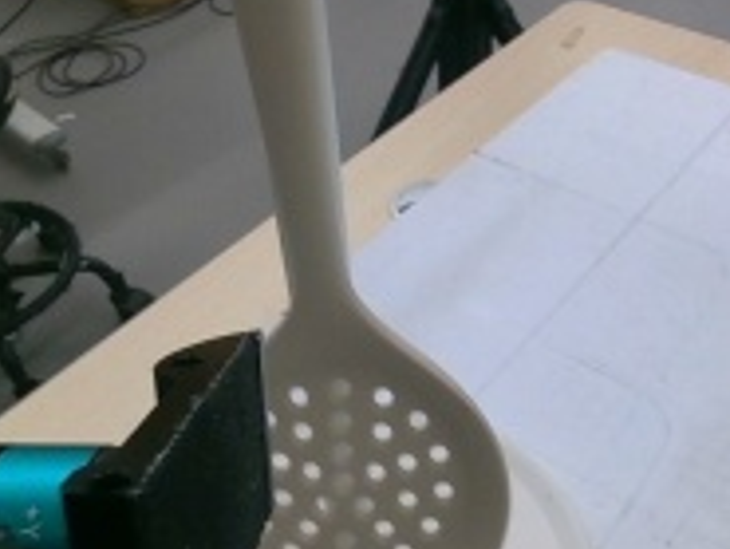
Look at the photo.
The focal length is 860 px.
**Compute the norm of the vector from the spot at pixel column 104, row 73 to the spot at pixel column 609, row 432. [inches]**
Straight line: 73.4 in.

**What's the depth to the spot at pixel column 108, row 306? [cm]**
I'd estimate 151.3 cm.

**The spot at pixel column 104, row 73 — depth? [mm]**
Roughly 2071 mm.

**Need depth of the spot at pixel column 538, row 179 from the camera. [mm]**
It's 601 mm away.

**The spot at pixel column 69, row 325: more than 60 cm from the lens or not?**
yep

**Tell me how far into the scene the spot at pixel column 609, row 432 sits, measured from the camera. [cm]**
43.6 cm, roughly.

